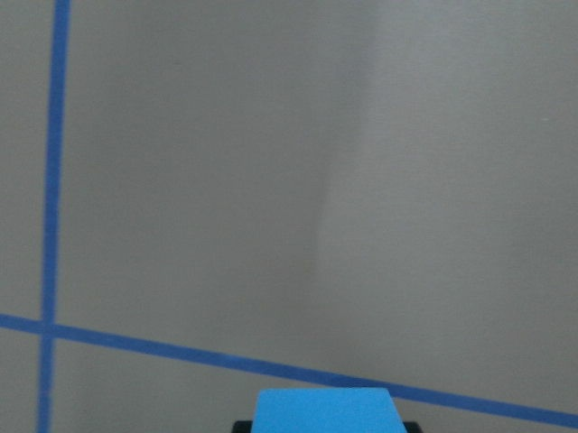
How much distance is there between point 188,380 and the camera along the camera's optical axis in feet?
0.92

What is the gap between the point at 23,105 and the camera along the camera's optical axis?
0.857ft

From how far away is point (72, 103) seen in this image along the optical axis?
10.22 inches

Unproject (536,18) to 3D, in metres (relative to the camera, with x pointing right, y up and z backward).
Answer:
(0.144, 0.115, -0.242)

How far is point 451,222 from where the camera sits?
260 millimetres

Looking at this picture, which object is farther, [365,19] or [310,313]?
[310,313]

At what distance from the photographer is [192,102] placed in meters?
0.26

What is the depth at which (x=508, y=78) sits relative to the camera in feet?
0.81

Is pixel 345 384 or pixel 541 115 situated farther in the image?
pixel 345 384

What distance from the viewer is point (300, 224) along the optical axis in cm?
26.3

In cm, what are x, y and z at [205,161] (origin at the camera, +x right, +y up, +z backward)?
(-5.2, 3.3, -26.1)

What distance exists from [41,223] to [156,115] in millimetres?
104

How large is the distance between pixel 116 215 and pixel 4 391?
15.2 centimetres

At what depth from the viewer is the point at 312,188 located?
26.0cm

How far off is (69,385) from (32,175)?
5.69 inches

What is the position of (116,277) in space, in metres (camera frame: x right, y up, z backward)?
(-0.113, -0.041, -0.273)

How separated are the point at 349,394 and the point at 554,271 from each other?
18.4 centimetres

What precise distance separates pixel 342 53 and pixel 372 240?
0.378ft

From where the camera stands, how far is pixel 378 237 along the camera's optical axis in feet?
0.86

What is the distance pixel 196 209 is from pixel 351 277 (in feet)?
0.35

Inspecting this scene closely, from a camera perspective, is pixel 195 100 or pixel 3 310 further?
pixel 3 310
